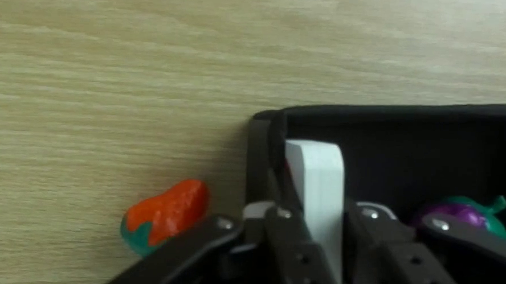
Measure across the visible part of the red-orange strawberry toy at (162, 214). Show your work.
Physical span: about 5.0 cm
Endpoints: (125, 239), (206, 186)
Span in pixels = sqrt((206 - 125)^2 + (239 - 186)^2) = 97 px
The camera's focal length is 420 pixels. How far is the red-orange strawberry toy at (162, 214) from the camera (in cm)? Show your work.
Distance from the camera = focal length * physical span / span in pixels = 420 * 5.0 / 97 = 21.6 cm
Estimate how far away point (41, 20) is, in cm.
22.1
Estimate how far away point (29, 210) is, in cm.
23.0
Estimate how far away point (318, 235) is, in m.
0.138
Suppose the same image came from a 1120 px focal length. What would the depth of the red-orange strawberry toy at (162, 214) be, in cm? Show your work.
Distance from the camera = focal length * physical span / span in pixels = 1120 * 5.0 / 97 = 57.7 cm
